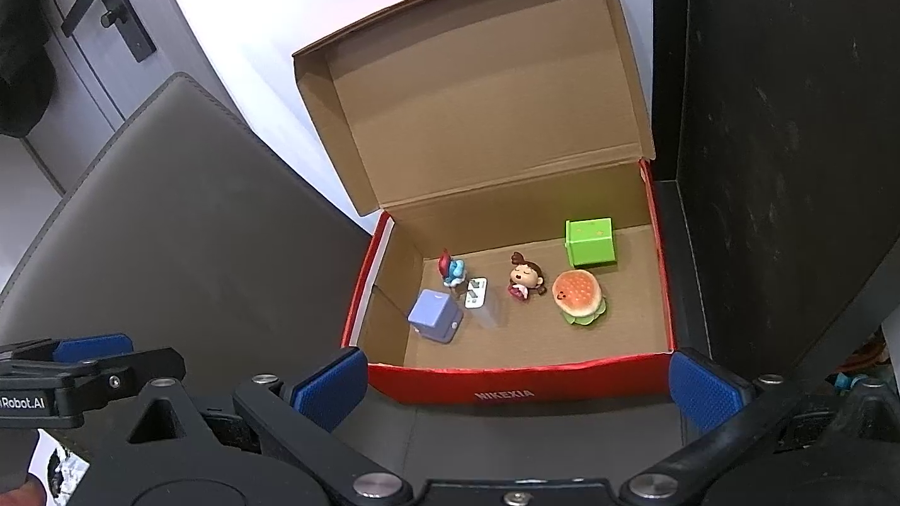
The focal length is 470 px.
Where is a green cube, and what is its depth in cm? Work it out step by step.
Location: (589, 241)
Opposite edges: (564, 246), (615, 239)
Size in the image = √((615 − 564)² + (246 − 239)²) = 51 px
Actual size ≈ 5.3 cm
Distance from the camera = focal length × actual size ÷ size in the image = 470 × 5.3 ÷ 51 = 48.8 cm
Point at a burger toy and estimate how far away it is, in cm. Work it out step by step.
Location: (579, 294)
Opposite edges: (558, 309), (599, 284)
Size in the image = √((599 − 558)² + (309 − 284)²) = 48 px
Actual size ≈ 4.8 cm
Distance from the camera = focal length × actual size ÷ size in the image = 470 × 4.8 ÷ 48 = 47.0 cm
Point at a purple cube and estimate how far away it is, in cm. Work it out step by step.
Location: (436, 315)
Opposite edges: (414, 305), (458, 327)
Size in the image = √((458 − 414)² + (327 − 305)²) = 49 px
Actual size ≈ 5.3 cm
Distance from the camera = focal length × actual size ÷ size in the image = 470 × 5.3 ÷ 49 = 50.8 cm
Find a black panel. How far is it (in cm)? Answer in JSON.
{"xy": [818, 74], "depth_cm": 17.4}
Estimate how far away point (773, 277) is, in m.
0.262
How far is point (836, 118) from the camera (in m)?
0.165
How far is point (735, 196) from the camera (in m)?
0.334
